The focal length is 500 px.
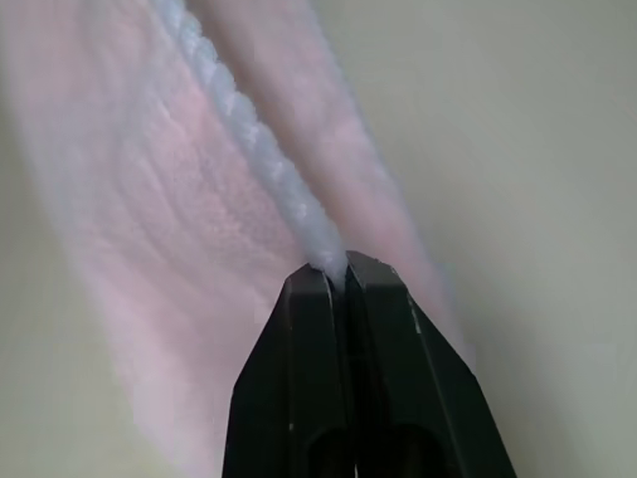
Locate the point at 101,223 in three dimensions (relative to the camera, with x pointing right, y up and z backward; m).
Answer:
(-0.071, 0.005, -0.158)

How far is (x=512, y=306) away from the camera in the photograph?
220 millimetres

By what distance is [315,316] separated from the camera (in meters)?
0.07

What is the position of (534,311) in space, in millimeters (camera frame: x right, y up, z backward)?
(94, -32, -223)

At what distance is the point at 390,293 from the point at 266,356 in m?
0.02

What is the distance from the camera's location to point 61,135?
16.9 cm

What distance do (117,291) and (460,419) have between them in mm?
127

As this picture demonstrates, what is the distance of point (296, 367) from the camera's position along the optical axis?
0.212ft

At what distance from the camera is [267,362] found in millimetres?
68

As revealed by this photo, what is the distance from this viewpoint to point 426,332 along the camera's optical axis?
0.07 metres

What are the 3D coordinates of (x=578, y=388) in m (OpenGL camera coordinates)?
(0.108, -0.062, -0.213)

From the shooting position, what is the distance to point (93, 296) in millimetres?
163

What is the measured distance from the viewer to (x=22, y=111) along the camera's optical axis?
0.596 feet

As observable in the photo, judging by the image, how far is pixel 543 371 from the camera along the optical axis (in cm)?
21.2
